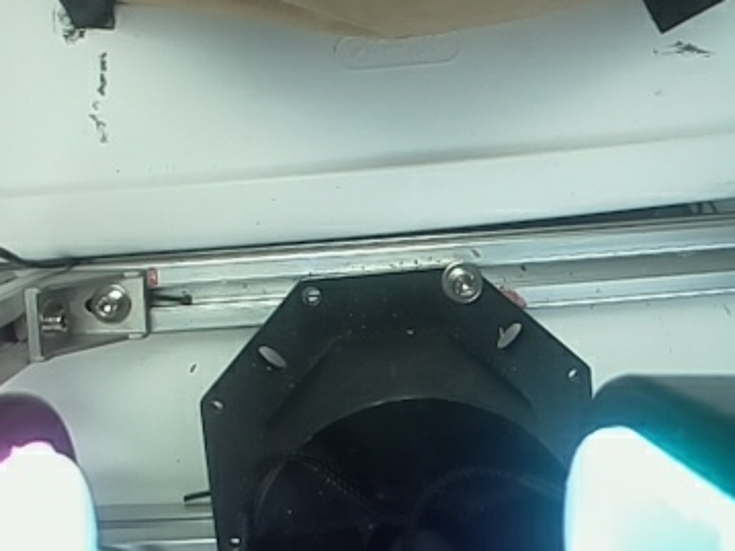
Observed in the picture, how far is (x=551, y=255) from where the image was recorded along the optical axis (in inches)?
11.40

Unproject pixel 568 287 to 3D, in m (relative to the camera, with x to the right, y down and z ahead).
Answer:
(0.084, 0.005, 0.292)

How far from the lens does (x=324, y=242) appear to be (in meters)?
0.285

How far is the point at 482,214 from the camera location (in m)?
0.281

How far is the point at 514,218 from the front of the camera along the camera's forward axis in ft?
0.930

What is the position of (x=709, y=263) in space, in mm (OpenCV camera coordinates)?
(143, -5, 292)

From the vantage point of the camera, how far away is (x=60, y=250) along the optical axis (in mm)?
280

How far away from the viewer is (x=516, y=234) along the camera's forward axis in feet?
0.942

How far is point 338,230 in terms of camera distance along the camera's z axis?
0.921 ft

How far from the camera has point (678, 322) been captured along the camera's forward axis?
0.969 ft

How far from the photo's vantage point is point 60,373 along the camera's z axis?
0.967 ft
